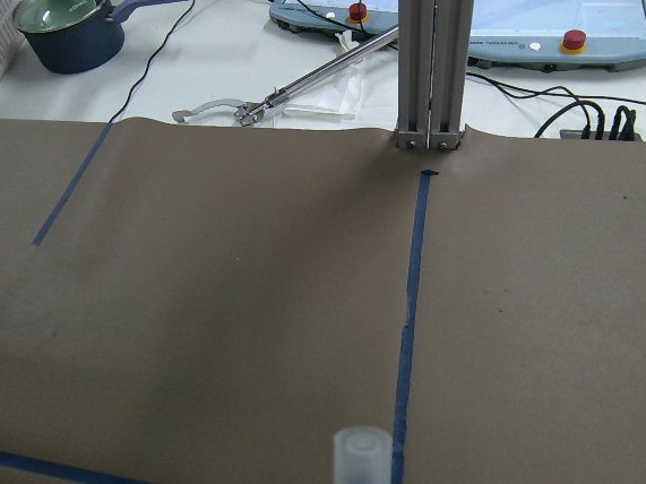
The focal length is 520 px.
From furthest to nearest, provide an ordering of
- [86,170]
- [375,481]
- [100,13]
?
[100,13] → [86,170] → [375,481]

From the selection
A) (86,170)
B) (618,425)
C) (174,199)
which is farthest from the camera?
(86,170)

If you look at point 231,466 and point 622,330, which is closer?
point 231,466

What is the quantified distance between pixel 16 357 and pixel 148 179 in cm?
22.9

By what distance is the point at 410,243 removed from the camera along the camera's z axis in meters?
0.493

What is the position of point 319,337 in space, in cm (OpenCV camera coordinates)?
(-0.3, 8.2, 44.6)

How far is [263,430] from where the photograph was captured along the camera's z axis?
15.88 inches

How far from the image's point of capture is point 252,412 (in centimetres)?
41.3

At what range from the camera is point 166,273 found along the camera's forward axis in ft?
1.661

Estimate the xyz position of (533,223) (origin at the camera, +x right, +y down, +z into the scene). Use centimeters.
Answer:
(19.6, -1.7, 49.1)

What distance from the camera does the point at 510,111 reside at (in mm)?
728

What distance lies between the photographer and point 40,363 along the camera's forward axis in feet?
1.517

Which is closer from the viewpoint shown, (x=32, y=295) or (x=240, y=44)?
(x=32, y=295)

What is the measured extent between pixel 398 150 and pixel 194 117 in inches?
14.91

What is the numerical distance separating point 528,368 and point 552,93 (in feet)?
1.571

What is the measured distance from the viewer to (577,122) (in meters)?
0.679

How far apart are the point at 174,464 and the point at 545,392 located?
0.939 ft

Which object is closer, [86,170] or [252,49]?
[86,170]

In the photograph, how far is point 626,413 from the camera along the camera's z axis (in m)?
0.380

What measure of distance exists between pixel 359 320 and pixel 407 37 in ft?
0.831

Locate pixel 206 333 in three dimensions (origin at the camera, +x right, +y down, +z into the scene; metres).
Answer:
(-0.103, 0.081, 0.461)

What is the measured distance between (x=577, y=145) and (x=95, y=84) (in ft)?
2.502

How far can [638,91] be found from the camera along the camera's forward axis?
722 millimetres
